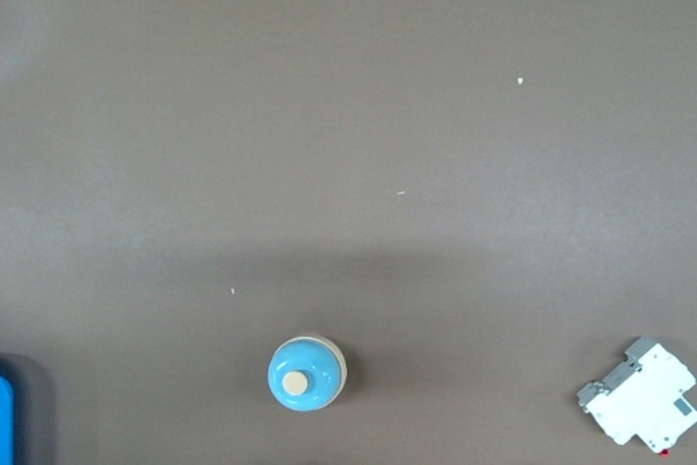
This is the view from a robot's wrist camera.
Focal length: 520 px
How much distance separates the camera from the white breaker? Reply in plain English.
Answer: Looking through the camera, the white breaker is about 39.2 cm away.
Before I pick it up, is the white breaker wider than 10 cm?
Answer: nope
